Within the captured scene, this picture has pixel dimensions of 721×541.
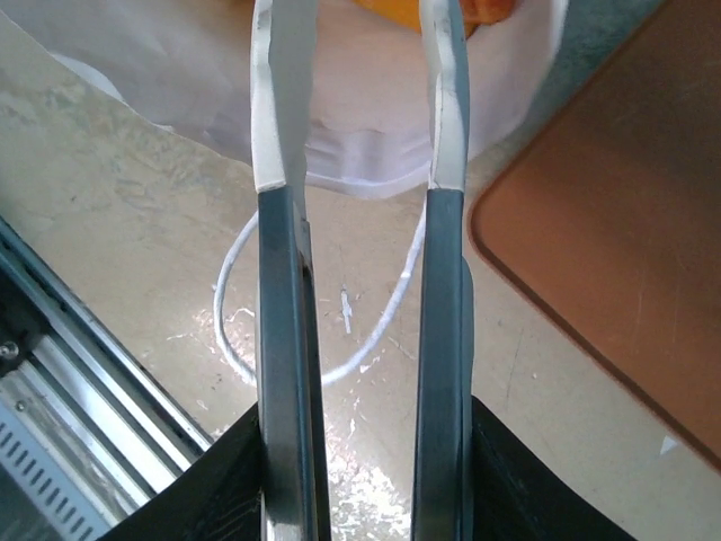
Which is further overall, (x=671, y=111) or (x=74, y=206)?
(x=74, y=206)

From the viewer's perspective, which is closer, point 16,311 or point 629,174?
point 629,174

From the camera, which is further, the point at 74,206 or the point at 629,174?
the point at 74,206

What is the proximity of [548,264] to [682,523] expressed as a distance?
0.195 meters

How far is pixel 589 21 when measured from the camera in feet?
1.053

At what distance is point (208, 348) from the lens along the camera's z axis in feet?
1.171

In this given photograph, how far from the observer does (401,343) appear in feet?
1.090

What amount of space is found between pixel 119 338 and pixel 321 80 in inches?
10.58

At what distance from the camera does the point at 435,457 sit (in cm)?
7.6

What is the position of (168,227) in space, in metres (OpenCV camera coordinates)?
(-0.161, -0.034, 0.368)

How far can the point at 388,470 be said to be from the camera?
0.329 metres

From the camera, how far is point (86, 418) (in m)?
0.373

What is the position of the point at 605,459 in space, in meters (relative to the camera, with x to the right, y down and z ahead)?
(0.171, 0.133, 0.305)

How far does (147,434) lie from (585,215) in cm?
38.3

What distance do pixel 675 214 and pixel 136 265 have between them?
41.4 cm

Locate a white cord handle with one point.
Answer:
[219, 311]

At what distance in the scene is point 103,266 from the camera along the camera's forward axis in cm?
37.7

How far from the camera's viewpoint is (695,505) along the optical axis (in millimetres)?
295
